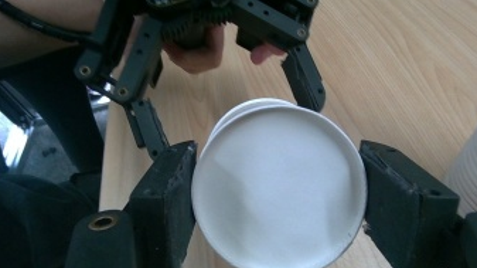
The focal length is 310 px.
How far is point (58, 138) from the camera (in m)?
0.50
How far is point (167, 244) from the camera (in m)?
0.07
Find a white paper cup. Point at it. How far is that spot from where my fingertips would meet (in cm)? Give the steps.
Where the fingertips would meet: at (274, 163), depth ≈ 11.2 cm
White paper cup: at (280, 185), depth ≈ 8.7 cm
Ahead = object depth - fingertip depth = 8.7 - 11.2 = -2.5 cm
Right of the fingertips ≈ 0.0 cm
Down from the fingertips ≈ 0.5 cm
Distance = sqrt(ahead^2 + right^2 + down^2) = sqrt((-2.5)^2 + 0.0^2 + 0.5^2) = 2.5 cm
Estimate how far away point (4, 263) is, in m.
0.26
